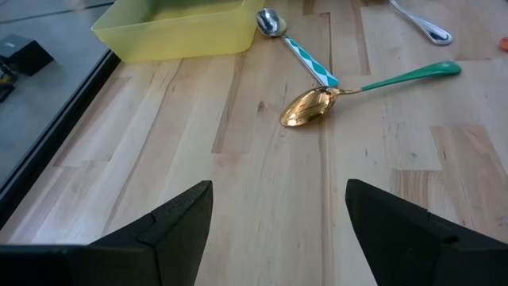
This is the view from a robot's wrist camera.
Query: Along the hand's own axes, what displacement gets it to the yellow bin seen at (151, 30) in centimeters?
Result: 16.5 left, 8.6 up, 31.0 forward
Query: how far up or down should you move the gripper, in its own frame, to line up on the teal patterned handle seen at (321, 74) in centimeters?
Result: 3.1 up
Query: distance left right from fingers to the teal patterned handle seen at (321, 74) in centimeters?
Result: 6.6 right
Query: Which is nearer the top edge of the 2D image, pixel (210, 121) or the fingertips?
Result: pixel (210, 121)
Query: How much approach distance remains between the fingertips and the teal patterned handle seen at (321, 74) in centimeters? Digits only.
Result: 21.6
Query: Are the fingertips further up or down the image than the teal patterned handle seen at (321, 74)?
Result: down
